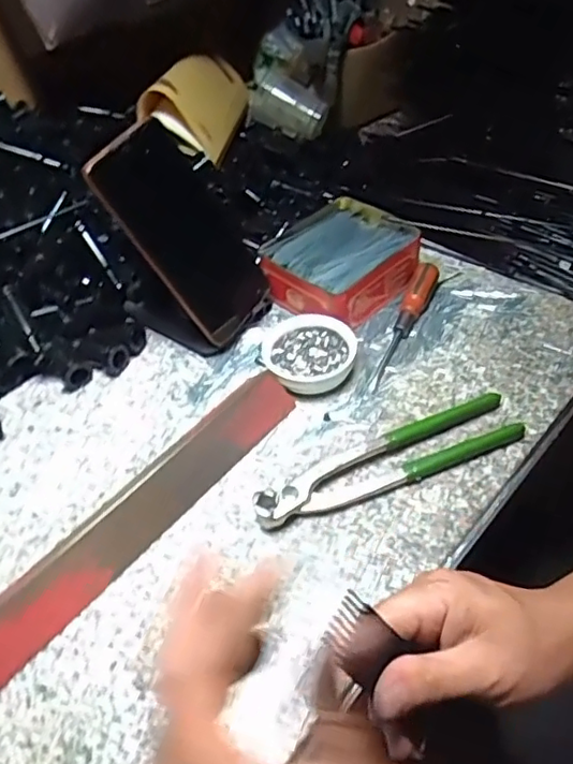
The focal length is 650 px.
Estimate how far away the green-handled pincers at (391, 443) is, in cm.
45.7
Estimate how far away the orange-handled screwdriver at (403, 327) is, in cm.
54.5
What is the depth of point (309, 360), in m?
0.507
